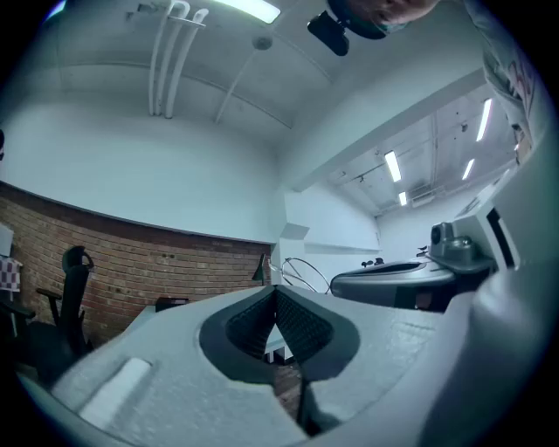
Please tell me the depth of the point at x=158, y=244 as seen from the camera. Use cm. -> It's about 92 cm away.
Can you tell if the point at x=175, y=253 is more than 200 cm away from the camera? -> No.
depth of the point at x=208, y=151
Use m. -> It's about 1.37 m away.
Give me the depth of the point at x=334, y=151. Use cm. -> The point at x=334, y=151 sits about 128 cm away.
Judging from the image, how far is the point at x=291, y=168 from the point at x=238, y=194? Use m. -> That's roughly 0.84 m.
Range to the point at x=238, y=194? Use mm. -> 1466 mm, roughly.
